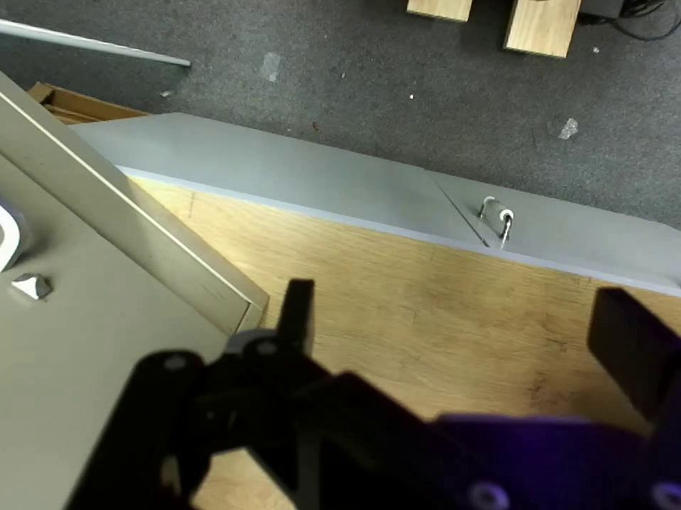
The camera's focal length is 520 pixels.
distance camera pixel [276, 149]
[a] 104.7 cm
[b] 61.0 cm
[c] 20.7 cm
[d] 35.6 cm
[a]
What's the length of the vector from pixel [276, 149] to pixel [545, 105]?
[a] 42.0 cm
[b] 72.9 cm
[b]
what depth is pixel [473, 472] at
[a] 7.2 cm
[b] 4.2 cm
[a]
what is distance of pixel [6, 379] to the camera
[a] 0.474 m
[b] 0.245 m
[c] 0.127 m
[b]
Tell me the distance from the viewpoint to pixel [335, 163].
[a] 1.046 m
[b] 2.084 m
[a]
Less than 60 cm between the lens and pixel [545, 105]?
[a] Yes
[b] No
[b]
